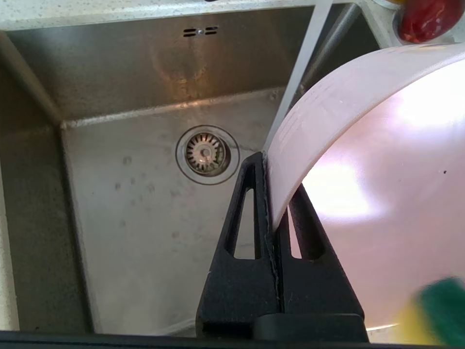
Question: Measure the width of the drain strainer seen at (x=208, y=151) from the image. Round it. Spell it out.
Answer: twelve centimetres

Question: Let me know the depth of the drain strainer seen at (x=208, y=151). Round it. Spell it out.
Answer: fifty-eight centimetres

